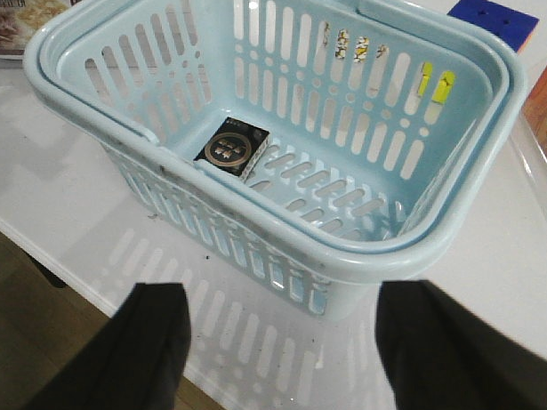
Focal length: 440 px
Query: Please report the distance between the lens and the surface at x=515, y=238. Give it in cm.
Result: 44.0 cm.
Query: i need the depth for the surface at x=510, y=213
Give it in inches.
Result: 18.0 in.
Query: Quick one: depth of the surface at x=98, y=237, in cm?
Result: 43.8 cm.
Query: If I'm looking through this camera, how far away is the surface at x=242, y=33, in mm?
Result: 445 mm.
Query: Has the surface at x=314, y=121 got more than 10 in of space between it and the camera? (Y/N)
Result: Y.
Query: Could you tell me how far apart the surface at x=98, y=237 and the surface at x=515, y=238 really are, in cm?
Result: 41.4 cm.
